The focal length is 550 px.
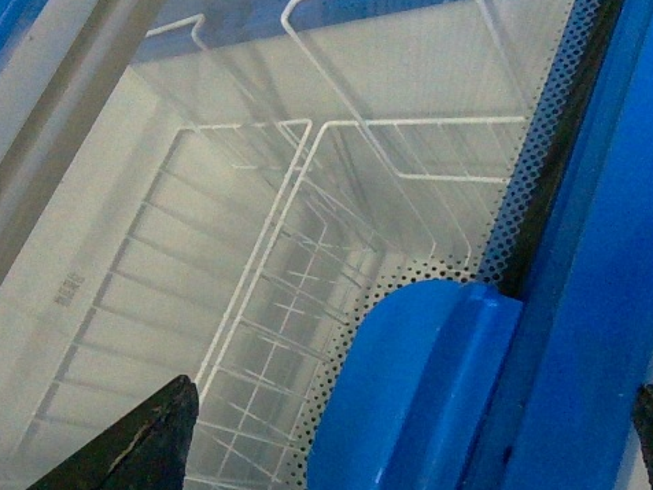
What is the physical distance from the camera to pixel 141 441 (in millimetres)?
81

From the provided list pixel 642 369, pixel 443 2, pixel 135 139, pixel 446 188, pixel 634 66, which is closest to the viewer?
pixel 642 369

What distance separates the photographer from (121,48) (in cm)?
30.6

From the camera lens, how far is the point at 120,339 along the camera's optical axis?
22.13 inches

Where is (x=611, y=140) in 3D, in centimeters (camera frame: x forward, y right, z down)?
(14.9, 7.9, -2.9)

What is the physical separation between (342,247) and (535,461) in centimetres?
51.4

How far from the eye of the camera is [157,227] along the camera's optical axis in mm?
580

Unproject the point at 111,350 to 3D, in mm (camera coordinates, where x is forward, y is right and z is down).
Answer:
(556, -214, 106)

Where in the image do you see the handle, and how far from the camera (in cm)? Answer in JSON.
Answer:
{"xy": [408, 427], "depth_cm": 12.6}

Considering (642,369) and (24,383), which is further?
(24,383)

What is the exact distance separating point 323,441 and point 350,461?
0.044ft

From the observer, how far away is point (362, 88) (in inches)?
15.14

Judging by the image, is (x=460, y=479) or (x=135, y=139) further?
(x=135, y=139)

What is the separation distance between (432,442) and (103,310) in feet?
1.587

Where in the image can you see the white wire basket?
[272,291]

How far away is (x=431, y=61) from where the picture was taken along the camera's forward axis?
0.325 m

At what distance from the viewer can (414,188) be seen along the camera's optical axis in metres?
0.460

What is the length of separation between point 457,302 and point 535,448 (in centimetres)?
3.9

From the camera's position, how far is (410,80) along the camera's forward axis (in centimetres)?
35.1
